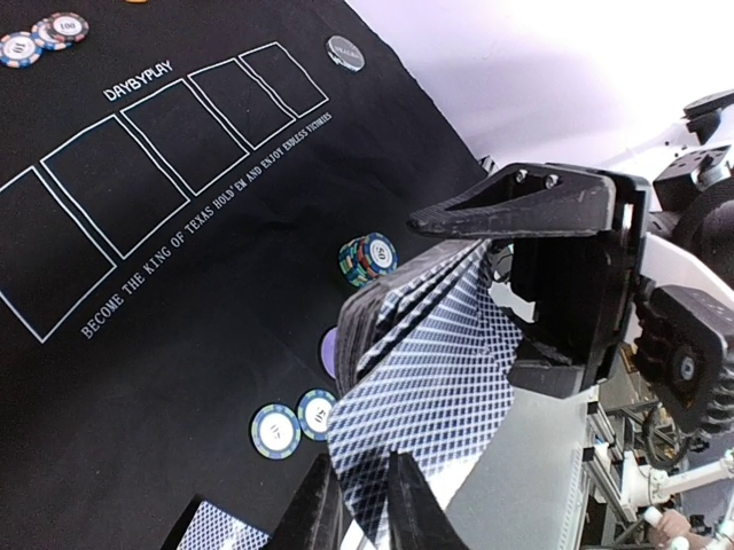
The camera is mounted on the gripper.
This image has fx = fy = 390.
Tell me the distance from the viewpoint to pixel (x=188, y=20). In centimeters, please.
31.4
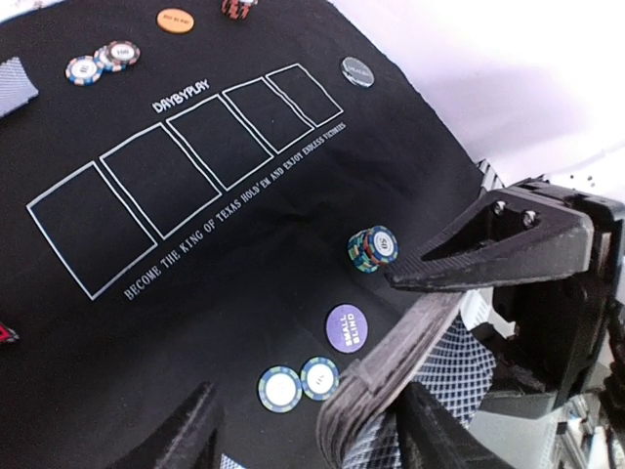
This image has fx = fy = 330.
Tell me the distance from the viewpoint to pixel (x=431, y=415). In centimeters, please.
7.0
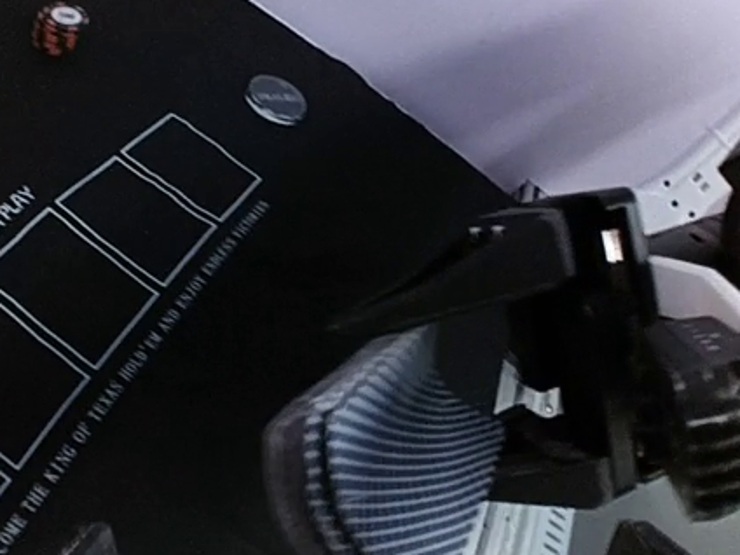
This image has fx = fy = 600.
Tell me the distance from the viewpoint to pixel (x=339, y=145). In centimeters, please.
56.4
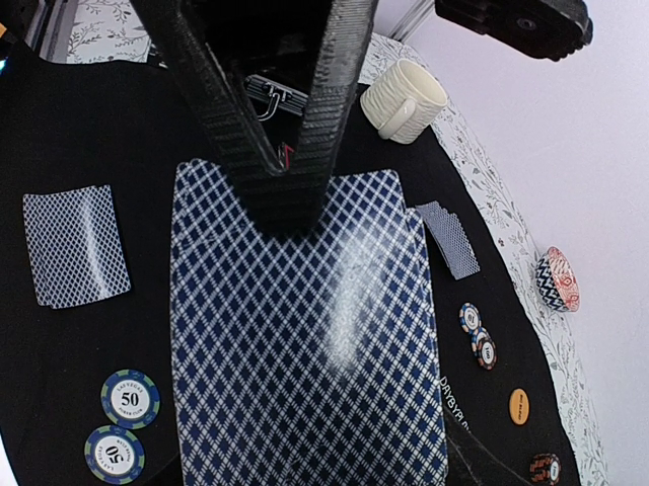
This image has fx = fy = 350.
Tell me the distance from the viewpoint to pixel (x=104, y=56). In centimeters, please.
27.8
